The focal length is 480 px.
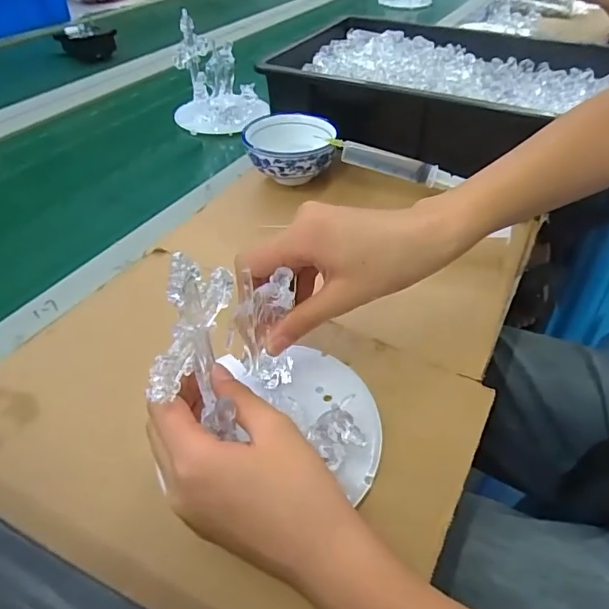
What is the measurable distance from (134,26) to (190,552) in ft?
4.555

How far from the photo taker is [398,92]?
47.2cm

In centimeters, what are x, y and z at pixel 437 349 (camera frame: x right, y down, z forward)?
(9.7, 3.2, 34.8)

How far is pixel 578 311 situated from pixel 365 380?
39.91 inches

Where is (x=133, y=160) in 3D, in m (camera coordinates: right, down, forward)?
(-0.211, -0.180, 0.600)

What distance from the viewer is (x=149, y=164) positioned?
59.1cm

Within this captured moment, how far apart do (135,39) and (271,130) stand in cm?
98.9

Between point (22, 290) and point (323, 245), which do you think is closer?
point (323, 245)

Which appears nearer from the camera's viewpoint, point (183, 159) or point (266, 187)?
point (266, 187)

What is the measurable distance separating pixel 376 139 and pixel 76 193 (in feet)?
1.098

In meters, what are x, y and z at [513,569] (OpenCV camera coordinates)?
(0.140, 0.175, 0.329)

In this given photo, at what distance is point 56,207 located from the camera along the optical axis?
0.521 metres

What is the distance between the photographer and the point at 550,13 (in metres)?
0.958

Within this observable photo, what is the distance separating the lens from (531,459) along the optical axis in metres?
0.466

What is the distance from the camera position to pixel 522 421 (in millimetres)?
476

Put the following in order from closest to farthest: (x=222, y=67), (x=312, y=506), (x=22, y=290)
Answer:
(x=312, y=506), (x=22, y=290), (x=222, y=67)

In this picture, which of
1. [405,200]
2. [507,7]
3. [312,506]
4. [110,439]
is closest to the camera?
[312,506]

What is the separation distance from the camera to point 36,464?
292 mm

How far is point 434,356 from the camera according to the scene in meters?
0.343

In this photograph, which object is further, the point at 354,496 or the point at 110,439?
the point at 110,439

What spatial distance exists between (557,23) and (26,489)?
1.160m

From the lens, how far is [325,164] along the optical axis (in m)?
0.486

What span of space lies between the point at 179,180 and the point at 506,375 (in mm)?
423
